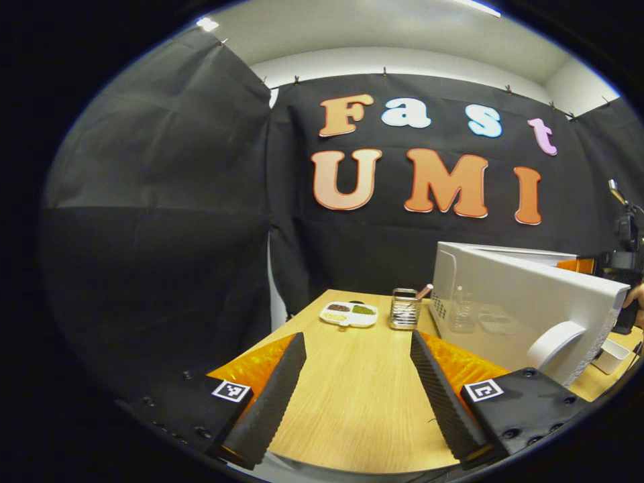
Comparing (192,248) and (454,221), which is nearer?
(192,248)

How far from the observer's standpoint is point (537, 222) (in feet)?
2.048

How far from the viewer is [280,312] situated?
3.572 feet

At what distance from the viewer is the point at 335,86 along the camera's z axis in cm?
97.5

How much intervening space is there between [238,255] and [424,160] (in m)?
0.920

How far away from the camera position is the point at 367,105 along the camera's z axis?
2.947 feet

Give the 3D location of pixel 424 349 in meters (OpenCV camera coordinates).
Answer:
(0.059, 0.074, 0.103)

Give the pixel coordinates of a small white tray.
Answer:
(610, 355)

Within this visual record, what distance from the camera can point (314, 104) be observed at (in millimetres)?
998

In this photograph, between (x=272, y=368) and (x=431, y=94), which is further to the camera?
(x=431, y=94)

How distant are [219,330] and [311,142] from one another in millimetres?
1052

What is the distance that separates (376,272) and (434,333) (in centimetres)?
48.4

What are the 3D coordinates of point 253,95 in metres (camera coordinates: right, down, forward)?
(-0.420, -0.902, 0.882)

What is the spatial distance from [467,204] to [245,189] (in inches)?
38.44

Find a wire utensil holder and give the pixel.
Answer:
(404, 308)

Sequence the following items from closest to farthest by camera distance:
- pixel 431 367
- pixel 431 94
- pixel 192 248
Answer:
pixel 431 367, pixel 192 248, pixel 431 94

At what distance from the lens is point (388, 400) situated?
0.737 ft

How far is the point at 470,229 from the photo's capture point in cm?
76.6

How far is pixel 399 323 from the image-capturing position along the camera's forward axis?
50.0cm

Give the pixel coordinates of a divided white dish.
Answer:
[348,313]
